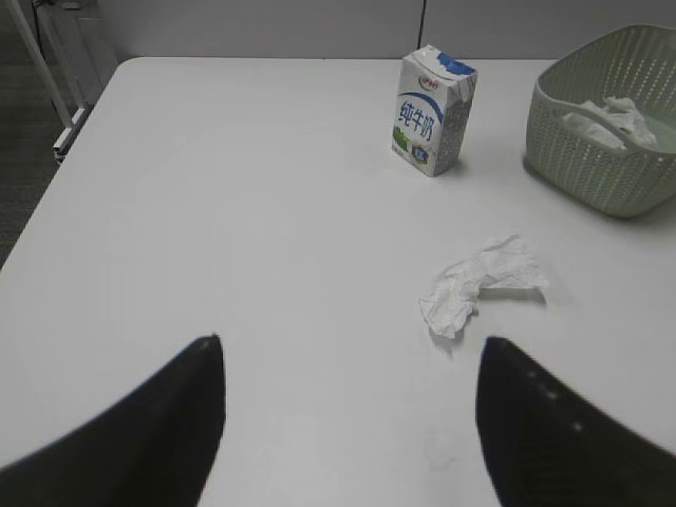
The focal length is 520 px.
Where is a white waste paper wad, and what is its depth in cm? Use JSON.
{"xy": [503, 264], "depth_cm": 43.2}
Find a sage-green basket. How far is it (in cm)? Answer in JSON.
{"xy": [623, 182], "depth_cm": 45.2}
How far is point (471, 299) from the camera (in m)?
0.42
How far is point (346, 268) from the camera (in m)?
0.45
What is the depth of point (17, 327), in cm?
41.4
